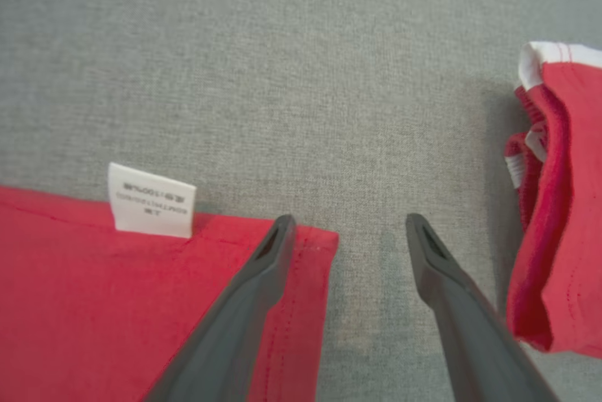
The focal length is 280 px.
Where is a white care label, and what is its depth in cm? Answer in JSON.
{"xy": [149, 198], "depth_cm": 9.2}
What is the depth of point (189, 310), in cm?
10.7
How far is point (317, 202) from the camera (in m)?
0.131
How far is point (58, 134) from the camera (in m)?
0.112
